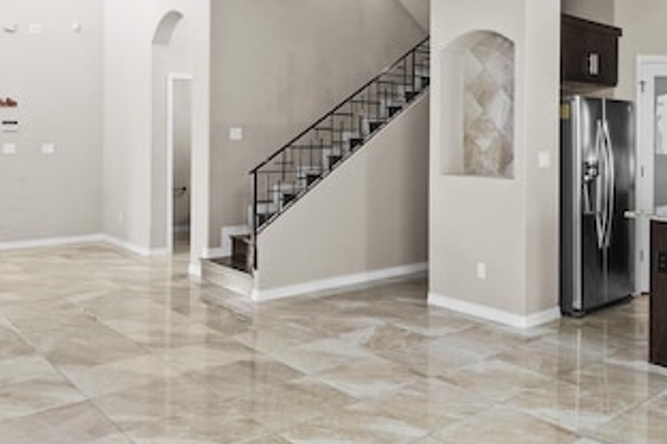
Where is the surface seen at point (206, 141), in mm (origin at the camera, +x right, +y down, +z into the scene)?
(-1244, -834, 7097)

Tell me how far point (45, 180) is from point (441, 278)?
6.03m

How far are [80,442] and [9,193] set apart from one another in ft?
21.7

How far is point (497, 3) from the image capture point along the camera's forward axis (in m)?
4.90

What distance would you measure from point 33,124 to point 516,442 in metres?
8.04

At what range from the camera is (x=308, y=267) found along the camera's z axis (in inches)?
254

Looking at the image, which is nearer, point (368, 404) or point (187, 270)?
point (368, 404)

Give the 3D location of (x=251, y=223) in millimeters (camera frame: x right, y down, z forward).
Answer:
(-791, -17, 7146)

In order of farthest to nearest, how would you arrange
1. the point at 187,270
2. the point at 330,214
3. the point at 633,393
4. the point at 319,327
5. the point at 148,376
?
the point at 187,270 → the point at 330,214 → the point at 319,327 → the point at 148,376 → the point at 633,393

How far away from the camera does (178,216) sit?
34.8ft

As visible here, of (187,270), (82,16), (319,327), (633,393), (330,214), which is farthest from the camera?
(82,16)

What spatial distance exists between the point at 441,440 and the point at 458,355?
1.25 m

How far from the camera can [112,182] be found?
9.55 metres

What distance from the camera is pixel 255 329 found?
5.33 meters

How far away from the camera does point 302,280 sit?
6.43 meters

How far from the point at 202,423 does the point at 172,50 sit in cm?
586

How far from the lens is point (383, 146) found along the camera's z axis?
265 inches

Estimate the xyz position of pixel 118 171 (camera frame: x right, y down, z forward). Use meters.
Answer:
(-2.71, -0.70, 9.33)

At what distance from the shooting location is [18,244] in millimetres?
9395

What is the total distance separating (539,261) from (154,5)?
5.59 metres

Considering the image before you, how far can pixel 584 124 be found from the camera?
504cm

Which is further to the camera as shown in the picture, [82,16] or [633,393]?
[82,16]

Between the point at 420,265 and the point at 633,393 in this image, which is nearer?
the point at 633,393
